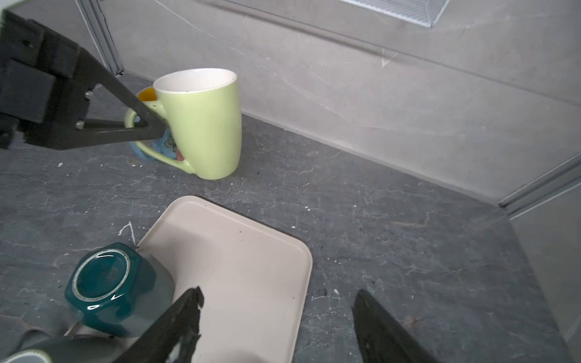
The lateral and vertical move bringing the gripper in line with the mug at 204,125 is 0.07 metres to the left and 0.04 metres up.
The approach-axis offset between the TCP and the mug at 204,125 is 0.14 metres.
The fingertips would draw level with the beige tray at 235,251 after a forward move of 0.20 metres.
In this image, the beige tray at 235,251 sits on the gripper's left.
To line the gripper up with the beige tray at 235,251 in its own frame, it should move 0.07 metres to the left and 0.17 metres down.
